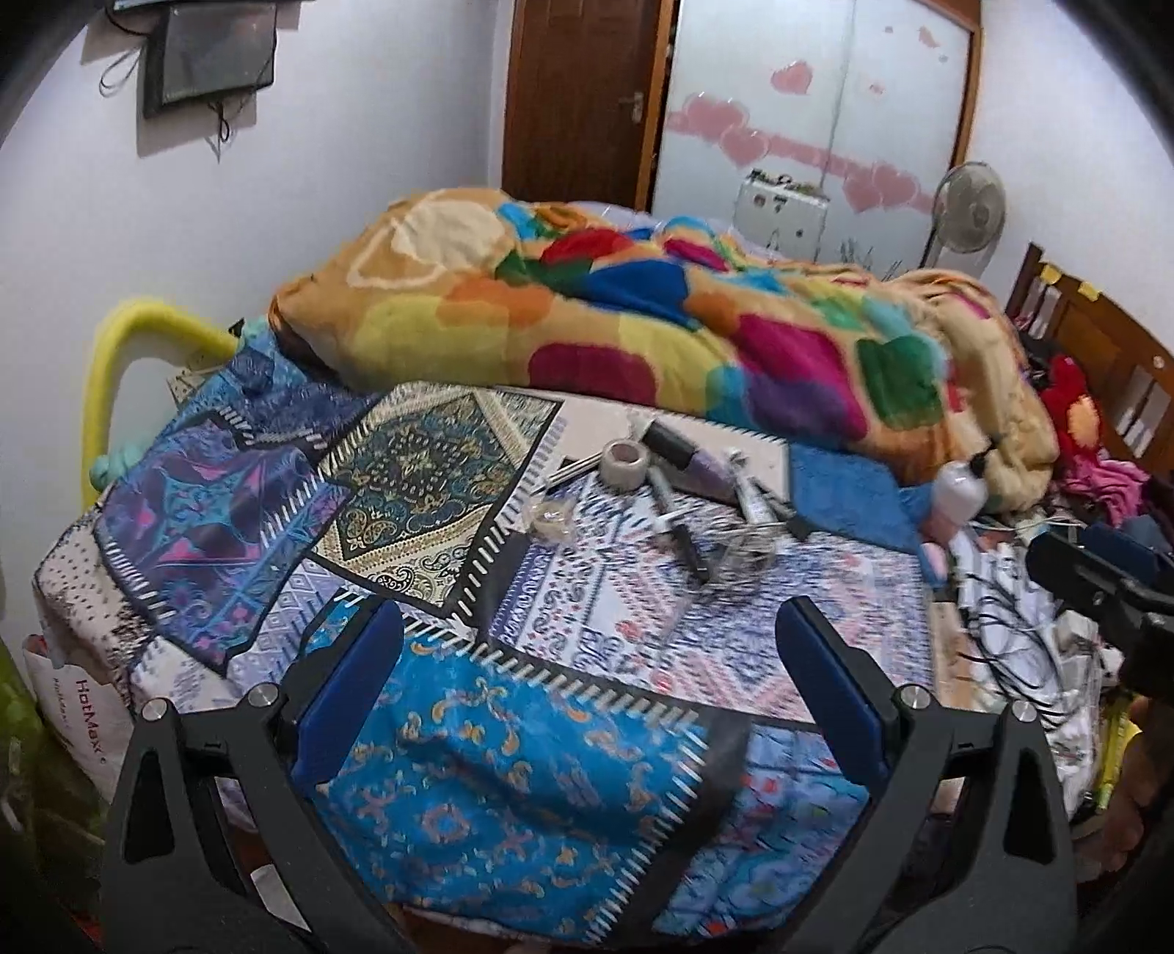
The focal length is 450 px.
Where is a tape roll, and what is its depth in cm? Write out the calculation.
Location: (624, 464)
Edges: (617, 491), (630, 439)
Span in pixels = sqrt((630 - 617)^2 + (491 - 439)^2) = 54 px
Real span ≈ 4.3 cm
Depth = focal length * real span / span in pixels = 450 * 4.3 / 54 = 35.8 cm
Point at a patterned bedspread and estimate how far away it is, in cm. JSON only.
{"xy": [456, 742], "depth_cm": 20.9}
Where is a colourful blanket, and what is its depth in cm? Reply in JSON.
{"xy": [660, 323], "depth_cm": 49.6}
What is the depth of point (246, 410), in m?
0.383
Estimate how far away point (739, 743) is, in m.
0.217
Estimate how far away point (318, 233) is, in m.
1.175
